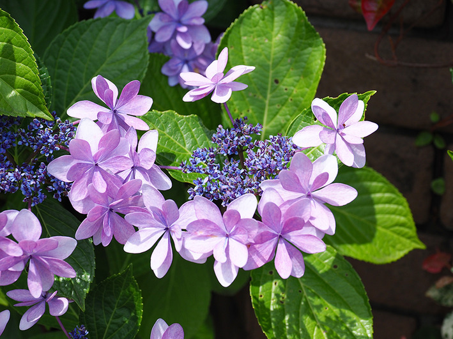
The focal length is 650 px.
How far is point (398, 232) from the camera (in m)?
0.537
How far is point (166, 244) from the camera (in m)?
0.351
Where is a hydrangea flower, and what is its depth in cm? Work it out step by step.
Location: (313, 188)
Opposite edges: (284, 170), (341, 205)
Apparent span = sqrt((341 - 284)**2 + (205 - 170)**2) = 67 px
Physical span ~ 3.6 cm
Depth = focal length * physical span / apparent span = 650 * 3.6 / 67 = 34.9 cm
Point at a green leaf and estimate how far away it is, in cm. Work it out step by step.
Location: (78, 256)
Opposite edges: (50, 198), (84, 309)
Apparent span = sqrt((84 - 50)**2 + (309 - 198)**2) = 116 px
Physical span ~ 7.1 cm
Depth = focal length * physical span / apparent span = 650 * 7.1 / 116 = 39.8 cm
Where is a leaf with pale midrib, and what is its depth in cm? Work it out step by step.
Location: (95, 58)
Opposite edges: (53, 82), (149, 20)
Apparent span = sqrt((149 - 53)**2 + (82 - 20)**2) = 114 px
Physical span ~ 8.2 cm
Depth = focal length * physical span / apparent span = 650 * 8.2 / 114 = 46.8 cm
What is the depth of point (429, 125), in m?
0.587
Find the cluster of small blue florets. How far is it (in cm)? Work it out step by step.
Location: (237, 162)
Opposite edges: (188, 190), (291, 140)
Apparent span = sqrt((291 - 188)**2 + (190 - 140)**2) = 114 px
Physical span ~ 6.6 cm
Depth = focal length * physical span / apparent span = 650 * 6.6 / 114 = 37.6 cm
